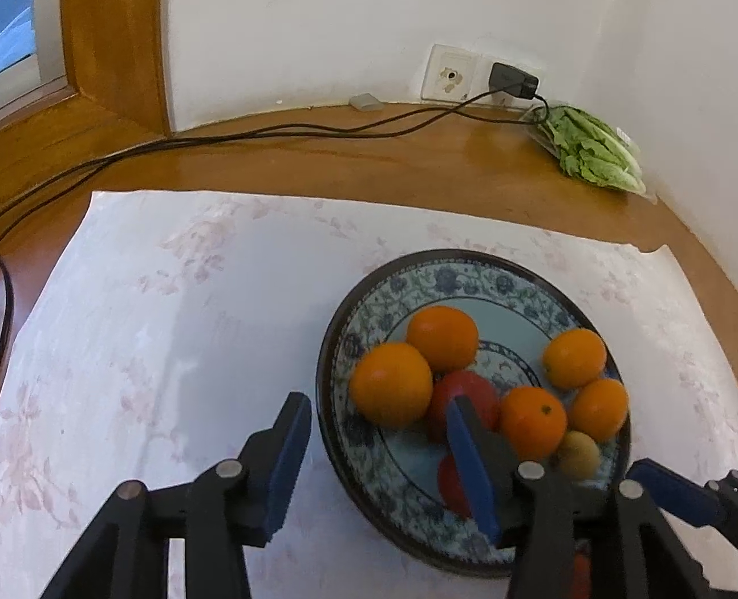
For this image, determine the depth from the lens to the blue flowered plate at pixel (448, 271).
8.0in

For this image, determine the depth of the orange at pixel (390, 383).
5.1in

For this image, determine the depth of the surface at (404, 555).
4.6in

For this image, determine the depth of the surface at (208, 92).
11.7in

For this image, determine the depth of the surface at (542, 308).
7.9in

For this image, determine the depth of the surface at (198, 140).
11.5in

